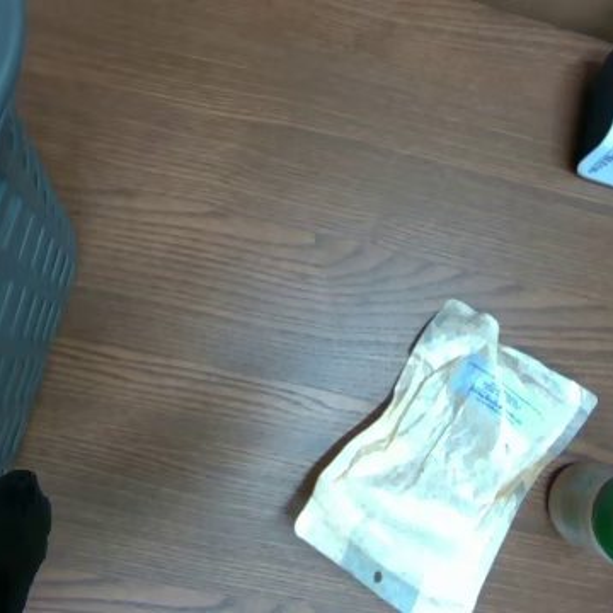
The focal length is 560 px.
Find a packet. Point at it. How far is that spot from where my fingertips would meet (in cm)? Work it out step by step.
Where the fingertips would meet: pixel (311, 504), depth ≈ 9.5 cm
Packet: pixel (407, 513), depth ≈ 40.9 cm
Forward = object depth - fingertip depth = 40.9 - 9.5 = 31.4 cm
Right of the fingertips ≈ 6.8 cm
Down from the fingertips ≈ 11.8 cm
Distance = √(forward² + right² + down²) = √(31.4² + 6.8² + 11.8²) = 34.2 cm
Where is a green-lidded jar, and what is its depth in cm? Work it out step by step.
Location: (596, 492)
Edge pixels: (591, 549), (601, 464)
Size in pixels = √((601 - 591)² + (549 - 464)²) = 86 px
Physical size ≈ 6.5 cm
Depth = focal length × physical size / size in pixels = 560 × 6.5 / 86 = 42.3 cm
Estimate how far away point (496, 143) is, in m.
0.491
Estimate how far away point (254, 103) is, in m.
0.465
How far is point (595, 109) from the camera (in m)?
0.491
